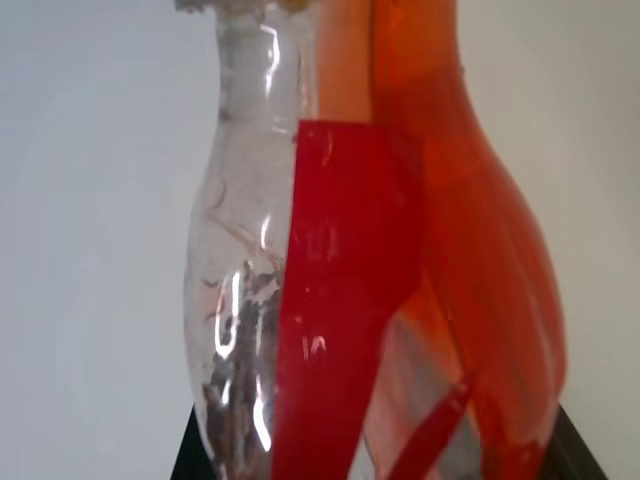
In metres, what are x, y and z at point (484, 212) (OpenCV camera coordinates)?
(0.088, -0.016, 0.212)

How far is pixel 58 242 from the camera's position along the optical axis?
0.33 metres

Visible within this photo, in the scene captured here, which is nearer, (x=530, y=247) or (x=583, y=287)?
(x=530, y=247)

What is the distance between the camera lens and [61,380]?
1.076 ft

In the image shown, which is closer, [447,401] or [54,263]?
[447,401]

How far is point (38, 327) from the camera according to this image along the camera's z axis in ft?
1.08

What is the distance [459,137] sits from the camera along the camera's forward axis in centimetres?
21.8

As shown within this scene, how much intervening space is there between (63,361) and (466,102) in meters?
0.36

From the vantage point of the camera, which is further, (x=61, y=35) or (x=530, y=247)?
(x=61, y=35)

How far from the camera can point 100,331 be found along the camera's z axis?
0.33 metres

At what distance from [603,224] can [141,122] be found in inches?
14.35

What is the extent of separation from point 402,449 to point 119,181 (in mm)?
341

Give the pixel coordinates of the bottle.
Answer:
[260, 260]

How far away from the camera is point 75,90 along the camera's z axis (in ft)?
1.09

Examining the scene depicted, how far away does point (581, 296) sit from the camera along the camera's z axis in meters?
0.31

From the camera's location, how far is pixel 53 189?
33.1 centimetres

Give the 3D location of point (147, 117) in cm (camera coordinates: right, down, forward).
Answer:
(-14.7, -10.6, 33.4)

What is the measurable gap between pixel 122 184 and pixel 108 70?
98 mm
